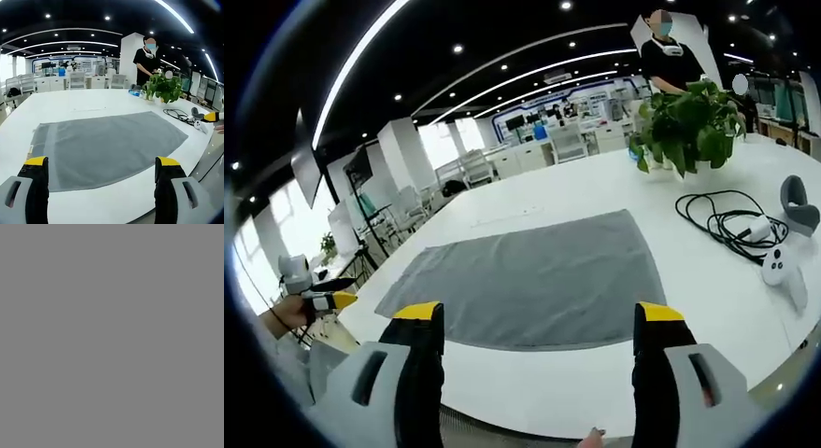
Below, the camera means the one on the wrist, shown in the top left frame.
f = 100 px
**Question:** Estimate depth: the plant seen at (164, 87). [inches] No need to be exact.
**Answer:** It's about 29 in away.

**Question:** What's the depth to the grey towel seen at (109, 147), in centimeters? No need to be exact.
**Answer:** That's 33 cm.

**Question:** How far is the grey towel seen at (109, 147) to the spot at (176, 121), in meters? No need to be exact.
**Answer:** Around 0.53 m.

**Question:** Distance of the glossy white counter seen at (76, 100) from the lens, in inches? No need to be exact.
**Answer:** Roughly 29 in.

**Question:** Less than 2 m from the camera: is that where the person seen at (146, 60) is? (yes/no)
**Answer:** yes

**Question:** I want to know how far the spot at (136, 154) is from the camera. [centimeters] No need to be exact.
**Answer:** Roughly 31 cm from the viewpoint.

